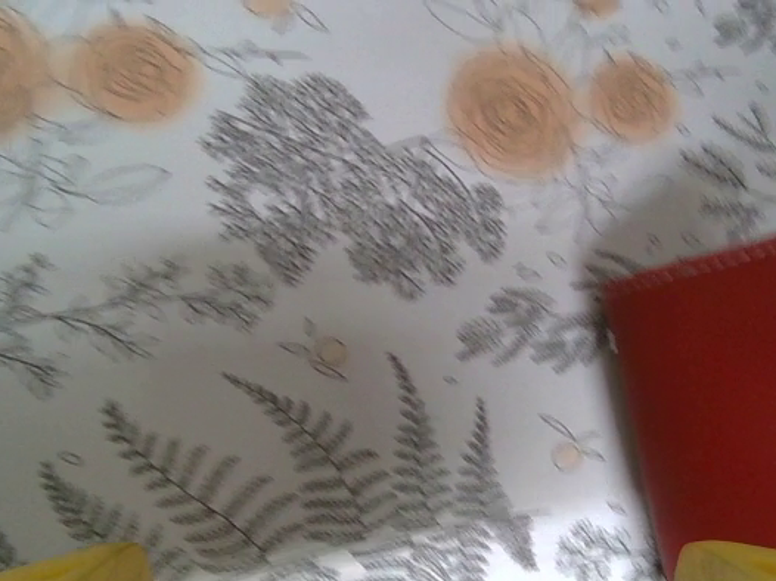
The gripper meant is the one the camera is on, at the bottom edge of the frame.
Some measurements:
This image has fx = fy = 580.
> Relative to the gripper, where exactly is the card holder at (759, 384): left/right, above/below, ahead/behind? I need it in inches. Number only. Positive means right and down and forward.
[3.1, -0.2, 2.1]
